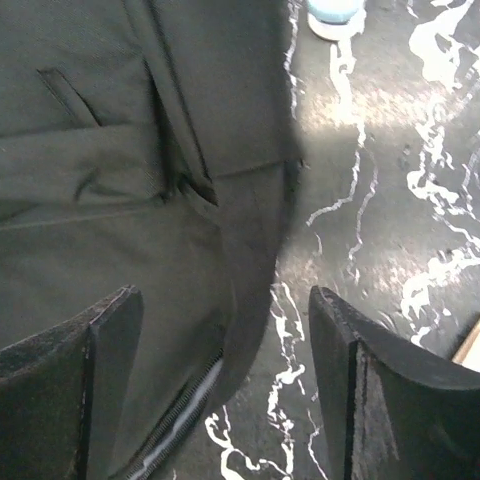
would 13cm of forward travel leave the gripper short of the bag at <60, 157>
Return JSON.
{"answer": false}
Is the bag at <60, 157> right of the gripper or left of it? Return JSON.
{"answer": "left"}
